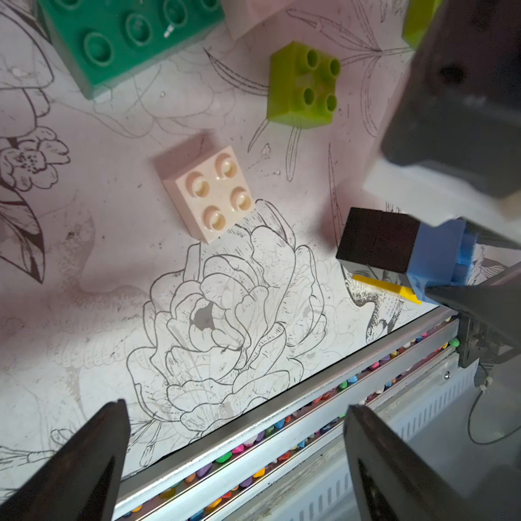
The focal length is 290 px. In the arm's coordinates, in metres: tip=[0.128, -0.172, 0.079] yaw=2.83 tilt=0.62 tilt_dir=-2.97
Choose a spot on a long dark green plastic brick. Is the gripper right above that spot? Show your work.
Long dark green plastic brick: at (112, 38)
Going straight down, the gripper lands at: (168, 333)
Error right in the image ≈ -0.021 m
Error up in the image ≈ 0.118 m
Image right, in the arm's axes = (cos(yaw), sin(yaw)) = (cos(2.83), sin(2.83)) = (-0.952, 0.307)
Image up, in the arm's axes = (-sin(yaw), cos(yaw)) = (-0.307, -0.952)
Move = error right * image right + error up * image up = -0.021 * (-0.952, 0.307) + 0.118 * (-0.307, -0.952) = (-0.016, -0.119) m
New position = tip + move = (0.128, -0.172) + (-0.016, -0.119) = (0.112, -0.291) m
Length of the move = sqrt((-0.016)^2 + (-0.119)^2) = 0.120 m
Lined up (within 0.02 m)? 0.120 >= 0.02, so no
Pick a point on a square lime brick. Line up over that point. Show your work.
Square lime brick: at (303, 69)
Going straight down, the gripper lands at: (168, 333)
Error right in the image ≈ 0.066 m
Error up in the image ≈ 0.124 m
Image right, in the arm's axes = (cos(yaw), sin(yaw)) = (cos(2.83), sin(2.83)) = (-0.952, 0.307)
Image up, in the arm's axes = (-sin(yaw), cos(yaw)) = (-0.307, -0.952)
Move = error right * image right + error up * image up = 0.066 * (-0.952, 0.307) + 0.124 * (-0.307, -0.952) = (-0.101, -0.098) m
New position = tip + move = (0.128, -0.172) + (-0.101, -0.098) = (0.027, -0.270) m
Length of the move = sqrt((-0.101)^2 + (-0.098)^2) = 0.141 m
Lined up before the move (within 0.02 m)? 0.141 >= 0.02, so no
